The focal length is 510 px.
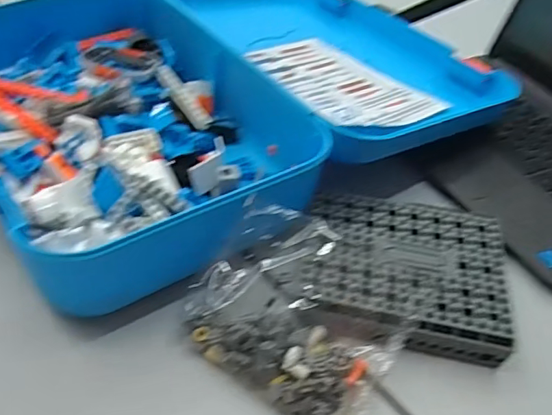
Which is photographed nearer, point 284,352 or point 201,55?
point 284,352

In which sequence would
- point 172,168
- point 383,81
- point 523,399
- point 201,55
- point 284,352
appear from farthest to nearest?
point 383,81
point 201,55
point 172,168
point 523,399
point 284,352

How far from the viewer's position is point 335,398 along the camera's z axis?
1.209 ft

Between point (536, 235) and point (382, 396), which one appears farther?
point (536, 235)

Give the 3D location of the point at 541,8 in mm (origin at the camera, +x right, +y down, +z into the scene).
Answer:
(299, -223, 675)

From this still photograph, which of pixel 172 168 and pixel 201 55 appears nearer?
pixel 172 168

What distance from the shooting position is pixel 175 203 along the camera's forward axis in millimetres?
445

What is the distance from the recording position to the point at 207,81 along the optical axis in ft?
1.922

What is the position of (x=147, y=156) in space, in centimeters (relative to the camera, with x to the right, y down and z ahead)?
(-12.6, -4.8, 49.2)

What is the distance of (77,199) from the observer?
441 millimetres

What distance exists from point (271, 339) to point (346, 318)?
0.220ft

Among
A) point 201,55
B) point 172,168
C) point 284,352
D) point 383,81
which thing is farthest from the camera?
point 383,81

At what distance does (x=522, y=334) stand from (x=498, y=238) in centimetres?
8.6

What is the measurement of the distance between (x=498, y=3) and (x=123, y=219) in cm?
73.7

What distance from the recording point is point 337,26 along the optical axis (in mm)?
733

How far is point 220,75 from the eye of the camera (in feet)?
1.872

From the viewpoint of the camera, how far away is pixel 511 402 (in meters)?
0.411

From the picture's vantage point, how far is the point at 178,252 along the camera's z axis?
411mm

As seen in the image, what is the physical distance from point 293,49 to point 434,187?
9.85 inches

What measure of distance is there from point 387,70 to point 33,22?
43.2 centimetres

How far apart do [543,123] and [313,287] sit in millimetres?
386

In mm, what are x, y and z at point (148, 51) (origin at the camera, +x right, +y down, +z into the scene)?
(-154, -182, 616)

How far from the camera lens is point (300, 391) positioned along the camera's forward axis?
0.361 metres
